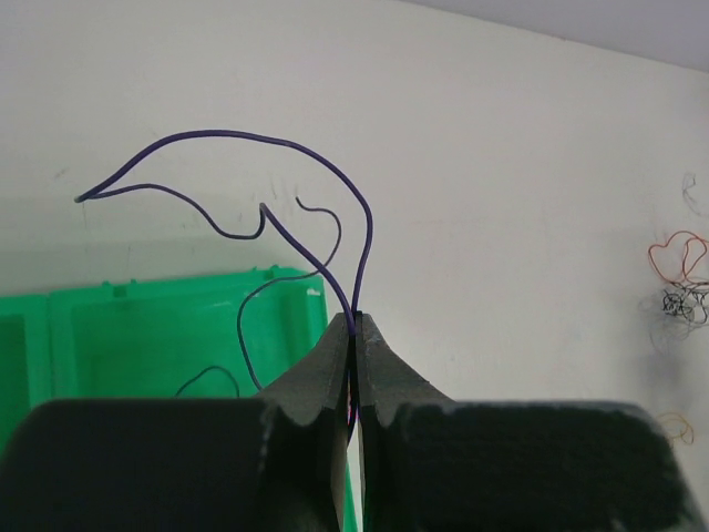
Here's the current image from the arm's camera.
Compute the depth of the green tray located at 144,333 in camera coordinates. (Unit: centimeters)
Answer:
~31.8 centimeters.
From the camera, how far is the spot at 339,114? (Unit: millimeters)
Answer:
~424 millimeters.
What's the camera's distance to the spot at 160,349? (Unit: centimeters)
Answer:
~32.1 centimeters.
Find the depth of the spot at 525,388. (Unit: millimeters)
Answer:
~461 millimeters.
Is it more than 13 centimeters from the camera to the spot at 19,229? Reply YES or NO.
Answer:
YES.
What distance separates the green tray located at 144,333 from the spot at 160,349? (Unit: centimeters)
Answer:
~1.7 centimeters.
